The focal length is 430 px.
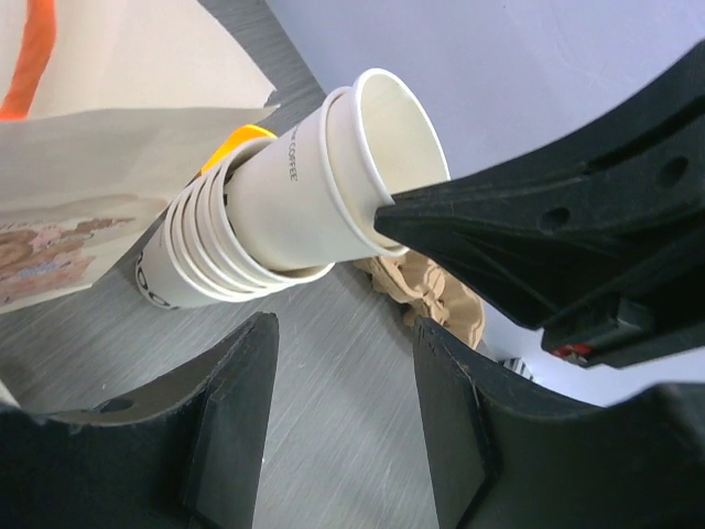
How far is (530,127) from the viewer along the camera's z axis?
0.519m

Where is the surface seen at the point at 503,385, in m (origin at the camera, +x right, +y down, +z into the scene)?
(0.029, 0.023, 0.083)

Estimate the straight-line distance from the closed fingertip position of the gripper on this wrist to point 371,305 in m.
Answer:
0.390

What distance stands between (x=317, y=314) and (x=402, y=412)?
0.168 metres

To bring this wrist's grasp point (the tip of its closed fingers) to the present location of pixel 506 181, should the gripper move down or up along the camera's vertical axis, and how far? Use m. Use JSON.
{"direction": "up", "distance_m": 0.047}

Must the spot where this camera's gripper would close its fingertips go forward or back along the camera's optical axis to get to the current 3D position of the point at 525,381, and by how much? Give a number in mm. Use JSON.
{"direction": "back", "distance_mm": 62}

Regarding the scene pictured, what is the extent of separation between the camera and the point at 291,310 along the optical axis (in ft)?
1.490

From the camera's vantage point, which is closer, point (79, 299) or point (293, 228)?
point (293, 228)

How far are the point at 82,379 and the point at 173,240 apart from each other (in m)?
0.139

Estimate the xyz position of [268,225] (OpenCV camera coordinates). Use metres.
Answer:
(-0.044, -0.021, 0.222)

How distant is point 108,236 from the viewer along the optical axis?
0.221 meters

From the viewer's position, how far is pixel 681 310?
12.3 cm

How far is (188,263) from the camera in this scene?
10.41 inches

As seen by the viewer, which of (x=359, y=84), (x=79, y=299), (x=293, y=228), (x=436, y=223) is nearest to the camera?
(x=436, y=223)

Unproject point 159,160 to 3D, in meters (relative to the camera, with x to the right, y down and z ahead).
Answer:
(-0.068, -0.037, 0.150)

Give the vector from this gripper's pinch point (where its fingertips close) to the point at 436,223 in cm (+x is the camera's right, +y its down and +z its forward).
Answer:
(3.4, -3.4, 1.2)

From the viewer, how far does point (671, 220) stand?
97mm

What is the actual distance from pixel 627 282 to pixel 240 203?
0.180 m

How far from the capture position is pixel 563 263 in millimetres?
150

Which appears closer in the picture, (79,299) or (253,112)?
(253,112)

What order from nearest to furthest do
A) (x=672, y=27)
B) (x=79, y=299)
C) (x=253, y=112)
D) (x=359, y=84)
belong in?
(x=253, y=112) → (x=359, y=84) → (x=79, y=299) → (x=672, y=27)

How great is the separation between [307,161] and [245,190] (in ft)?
0.168

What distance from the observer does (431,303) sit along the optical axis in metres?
0.521

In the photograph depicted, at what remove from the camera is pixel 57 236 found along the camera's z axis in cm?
19.2

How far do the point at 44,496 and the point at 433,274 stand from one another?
1.663 ft

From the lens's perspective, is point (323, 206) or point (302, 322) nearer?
point (323, 206)

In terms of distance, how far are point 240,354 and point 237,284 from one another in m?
0.167
